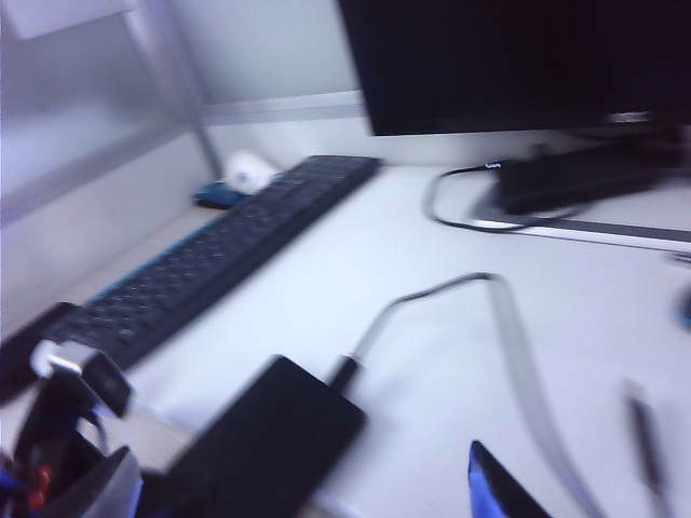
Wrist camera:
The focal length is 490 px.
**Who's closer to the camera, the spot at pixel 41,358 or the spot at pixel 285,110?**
The spot at pixel 41,358.

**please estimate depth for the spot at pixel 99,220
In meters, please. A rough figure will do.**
Approx. 0.80 metres.

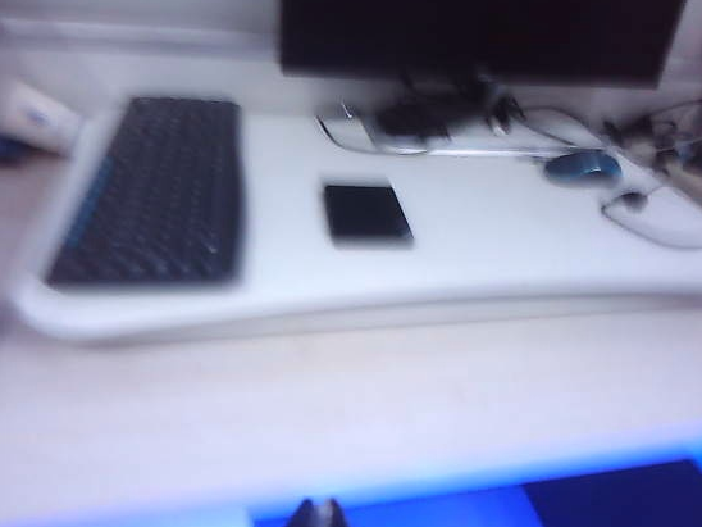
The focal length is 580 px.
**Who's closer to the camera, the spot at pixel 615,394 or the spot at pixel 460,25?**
The spot at pixel 615,394.

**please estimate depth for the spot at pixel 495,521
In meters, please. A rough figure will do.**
Approx. 1.21 metres.

